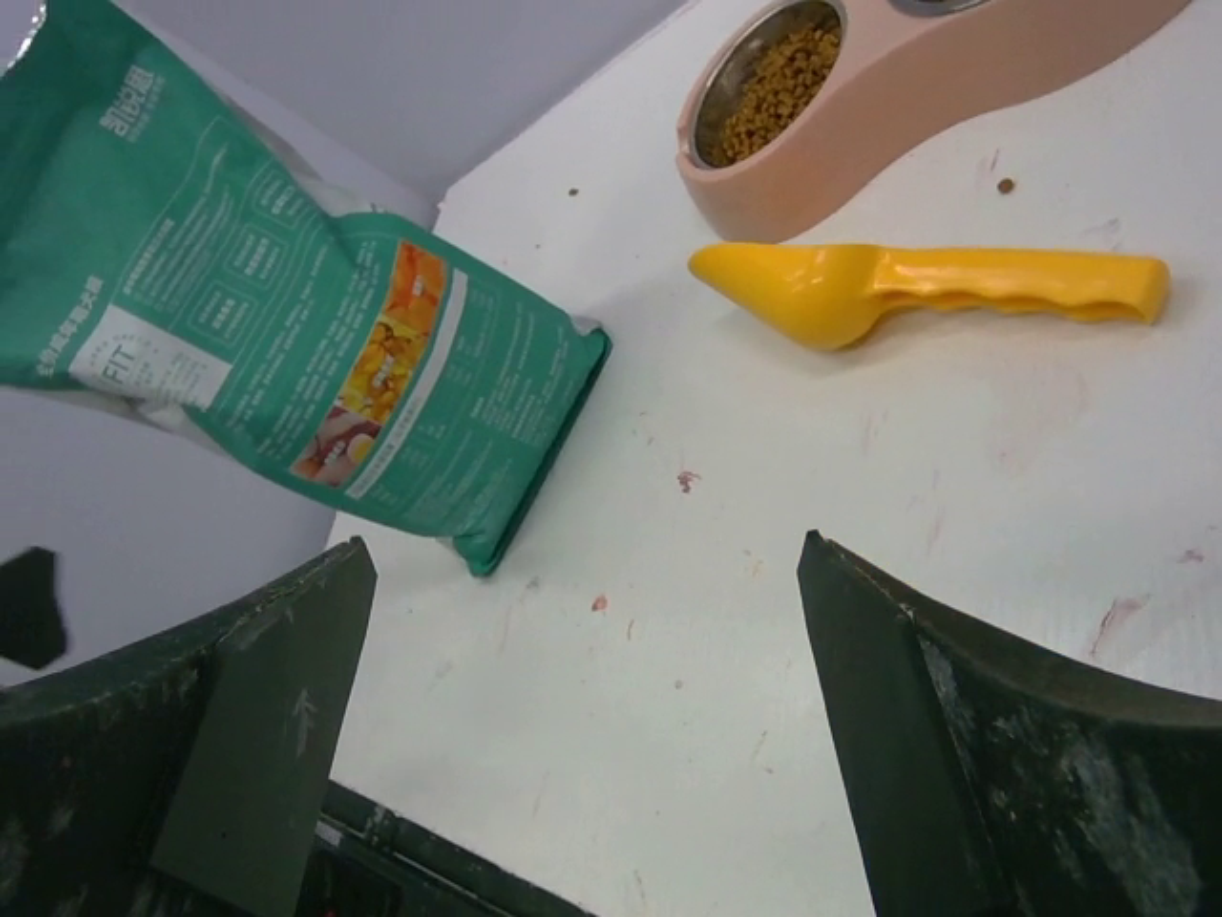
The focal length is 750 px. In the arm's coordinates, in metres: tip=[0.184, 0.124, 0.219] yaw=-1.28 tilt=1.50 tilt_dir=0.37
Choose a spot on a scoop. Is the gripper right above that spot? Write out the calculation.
Scoop: at (821, 295)
Where the gripper would land: (1013, 736)
Offset right in the picture ≈ -0.012 m
Offset up in the picture ≈ 0.198 m
Picture right, in the arm's axes = (cos(yaw), sin(yaw)) = (cos(-1.28), sin(-1.28)) = (0.287, -0.958)
Picture up, in the arm's axes = (-sin(yaw), cos(yaw)) = (0.958, 0.287)
Move = offset right * picture right + offset up * picture up = -0.012 * (0.287, -0.958) + 0.198 * (0.958, 0.287) = (0.186, 0.068) m
Goal = tip + move = (0.184, 0.124) + (0.186, 0.068) = (0.370, 0.192) m
Distance to move = sqrt(0.186^2 + 0.068^2) = 0.198 m
Lined up (within 0.02 m)? 0.198 >= 0.02, so no
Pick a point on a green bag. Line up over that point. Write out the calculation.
Green bag: at (371, 367)
Where the gripper would land: (1013, 736)
Offset right in the picture ≈ -0.242 m
Offset up in the picture ≈ 0.229 m
Picture right, in the arm's axes = (cos(yaw), sin(yaw)) = (cos(-1.28), sin(-1.28)) = (0.287, -0.958)
Picture up, in the arm's axes = (-sin(yaw), cos(yaw)) = (0.958, 0.287)
Move = offset right * picture right + offset up * picture up = -0.242 * (0.287, -0.958) + 0.229 * (0.958, 0.287) = (0.150, 0.298) m
Goal = tip + move = (0.184, 0.124) + (0.150, 0.298) = (0.334, 0.422) m
Distance to move = sqrt(0.150^2 + 0.298^2) = 0.334 m
Already lined up (within 0.02 m)? 0.334 >= 0.02, so no
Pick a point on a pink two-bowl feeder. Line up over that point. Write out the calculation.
Pink two-bowl feeder: at (923, 65)
Where the gripper would land: (1013, 736)
Offset right in the picture ≈ 0.066 m (as if seen from straight overhead; perspective puts the point's pixel left of the landing spot)
Offset up in the picture ≈ 0.310 m
Picture right, in the arm's axes = (cos(yaw), sin(yaw)) = (cos(-1.28), sin(-1.28)) = (0.287, -0.958)
Picture up, in the arm's axes = (-sin(yaw), cos(yaw)) = (0.958, 0.287)
Move = offset right * picture right + offset up * picture up = 0.066 * (0.287, -0.958) + 0.310 * (0.958, 0.287) = (0.316, 0.026) m
Goal = tip + move = (0.184, 0.124) + (0.316, 0.026) = (0.500, 0.150) m
Distance to move = sqrt(0.316^2 + 0.026^2) = 0.317 m
Already lined up (within 0.02 m)? 0.317 >= 0.02, so no
